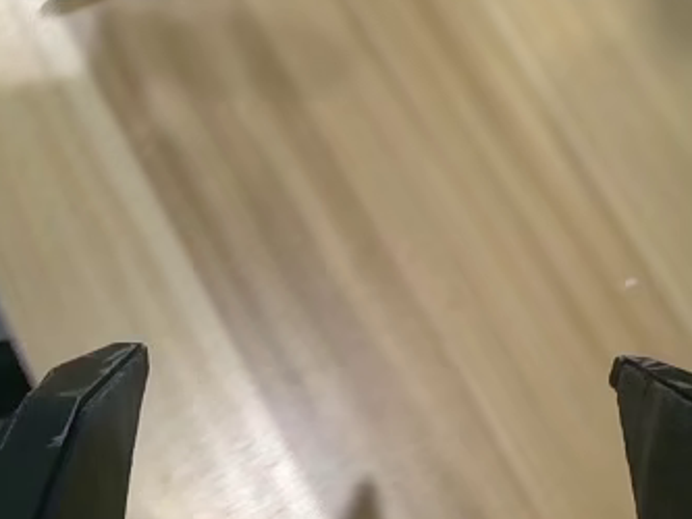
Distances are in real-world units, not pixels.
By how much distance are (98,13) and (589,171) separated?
0.548ft

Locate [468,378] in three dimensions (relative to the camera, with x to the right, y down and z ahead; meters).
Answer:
(0.036, 0.036, 0.245)

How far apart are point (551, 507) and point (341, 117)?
136 mm

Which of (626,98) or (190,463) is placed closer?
(190,463)

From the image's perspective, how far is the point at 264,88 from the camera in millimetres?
266

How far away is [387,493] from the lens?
227mm

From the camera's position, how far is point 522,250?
0.264m

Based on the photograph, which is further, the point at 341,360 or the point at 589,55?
the point at 589,55

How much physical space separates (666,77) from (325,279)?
0.487ft

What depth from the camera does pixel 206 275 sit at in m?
0.239

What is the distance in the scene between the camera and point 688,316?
268 millimetres

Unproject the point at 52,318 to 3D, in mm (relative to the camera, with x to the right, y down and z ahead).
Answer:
(-81, 16, 224)

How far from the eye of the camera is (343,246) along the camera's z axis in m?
0.252

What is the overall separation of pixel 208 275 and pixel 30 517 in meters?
0.159

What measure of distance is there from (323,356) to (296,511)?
45mm

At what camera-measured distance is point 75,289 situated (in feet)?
0.750

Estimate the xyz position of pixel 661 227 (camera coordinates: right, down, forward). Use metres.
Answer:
(0.105, -0.011, 0.278)

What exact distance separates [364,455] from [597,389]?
7.7cm

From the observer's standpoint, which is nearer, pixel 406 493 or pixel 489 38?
pixel 406 493

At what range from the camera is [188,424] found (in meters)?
0.222

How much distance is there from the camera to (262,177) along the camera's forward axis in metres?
0.254
